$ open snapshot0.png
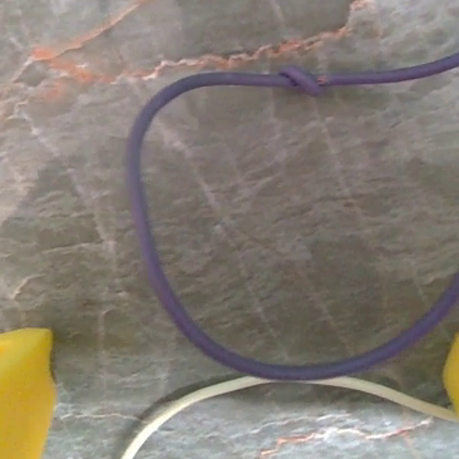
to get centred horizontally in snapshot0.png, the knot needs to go left.
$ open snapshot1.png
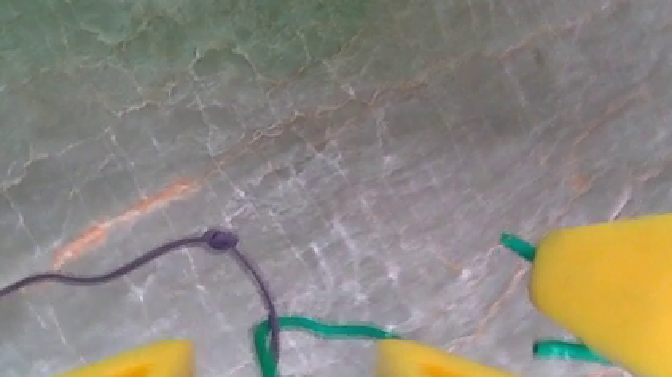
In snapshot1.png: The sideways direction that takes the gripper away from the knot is right.
